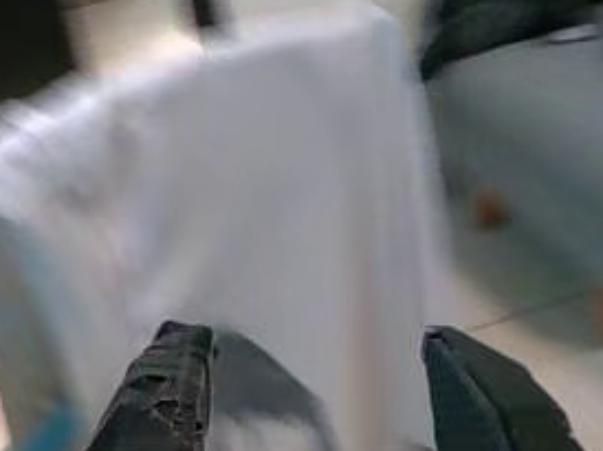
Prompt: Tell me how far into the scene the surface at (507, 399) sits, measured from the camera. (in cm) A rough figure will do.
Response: Close to 9 cm.

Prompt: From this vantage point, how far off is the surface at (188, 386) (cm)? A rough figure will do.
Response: Roughly 9 cm.

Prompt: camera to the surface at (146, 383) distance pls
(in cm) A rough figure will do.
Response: The surface at (146, 383) sits about 9 cm away.

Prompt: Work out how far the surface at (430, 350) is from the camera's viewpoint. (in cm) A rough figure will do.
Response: Its depth is about 11 cm.

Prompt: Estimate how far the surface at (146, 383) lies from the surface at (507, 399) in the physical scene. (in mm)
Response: Just about 36 mm.

